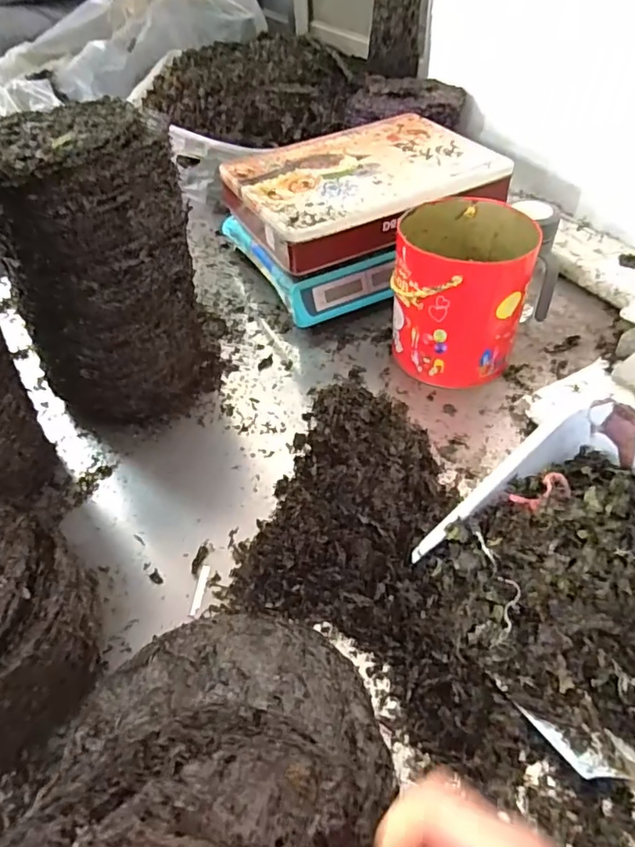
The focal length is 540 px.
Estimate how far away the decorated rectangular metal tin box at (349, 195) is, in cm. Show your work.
Opposite edges: (244, 227), (505, 156)
Actual span ≈ 42.6 cm
Apparent span = √((505 - 244)² + (227 - 156)²) = 270 px
Depth = focal length · actual span / apparent span = 540 · 42.6 / 270 = 85.2 cm
